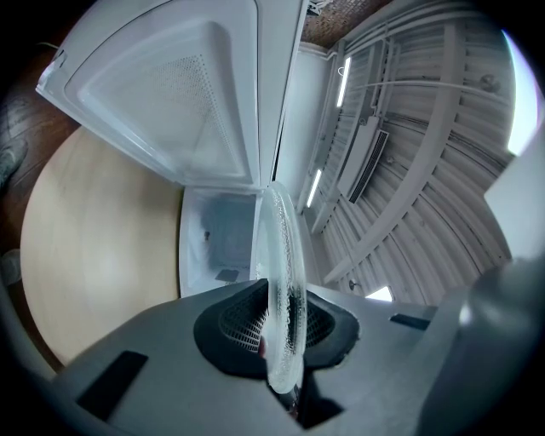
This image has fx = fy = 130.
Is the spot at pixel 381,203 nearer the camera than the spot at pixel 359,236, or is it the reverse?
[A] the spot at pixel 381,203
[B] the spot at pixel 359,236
[A]
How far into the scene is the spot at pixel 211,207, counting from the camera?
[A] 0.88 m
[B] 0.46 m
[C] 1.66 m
[B]
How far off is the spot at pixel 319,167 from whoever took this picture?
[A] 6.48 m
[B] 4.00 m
[B]
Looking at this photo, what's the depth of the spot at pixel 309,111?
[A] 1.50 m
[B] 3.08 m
[B]
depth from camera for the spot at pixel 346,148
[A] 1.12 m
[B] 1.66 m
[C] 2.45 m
[C]
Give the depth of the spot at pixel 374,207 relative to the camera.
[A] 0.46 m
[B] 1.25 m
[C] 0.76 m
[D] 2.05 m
[D]
